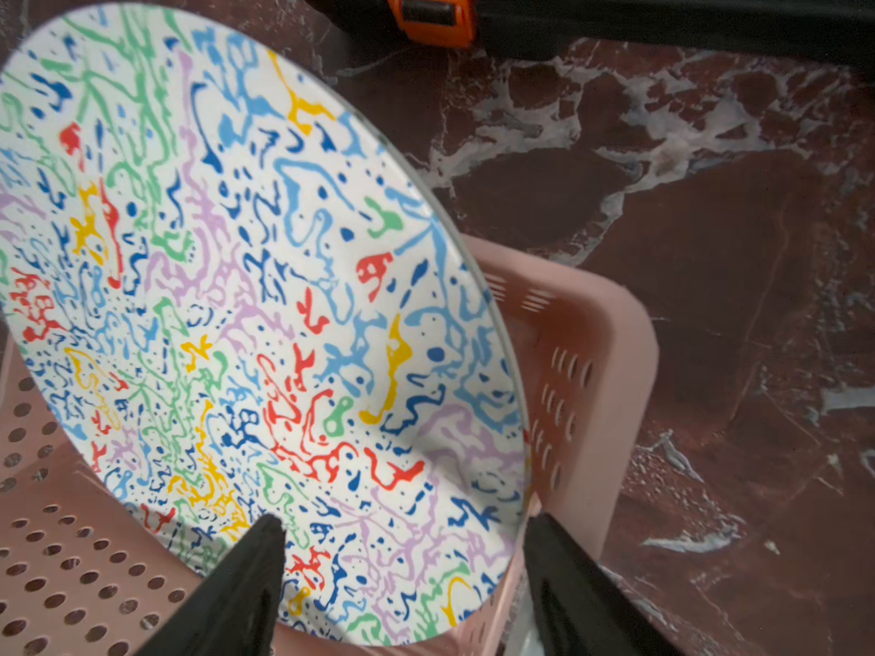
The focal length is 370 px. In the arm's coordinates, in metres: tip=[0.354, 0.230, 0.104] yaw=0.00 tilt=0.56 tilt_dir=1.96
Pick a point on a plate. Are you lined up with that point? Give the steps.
Plate: at (256, 324)
Where the gripper would land: (423, 493)
Offset right in the picture: about -0.055 m
Offset up in the picture: about 0.052 m
Picture right, in the arm's axes = (cos(yaw), sin(yaw)) = (cos(0.00), sin(0.00)) = (1.000, 0.000)
Picture up, in the arm's axes = (-sin(yaw), cos(yaw)) = (0.000, 1.000)
Move = offset right * picture right + offset up * picture up = -0.055 * (1.000, 0.000) + 0.052 * (0.000, 1.000) = (-0.055, 0.052) m
New position = tip + move = (0.354, 0.230) + (-0.055, 0.052) = (0.299, 0.282) m
Distance to move = sqrt((-0.055)^2 + 0.052^2) = 0.076 m
Lined up (within 0.02 m)? 0.076 >= 0.02, so no
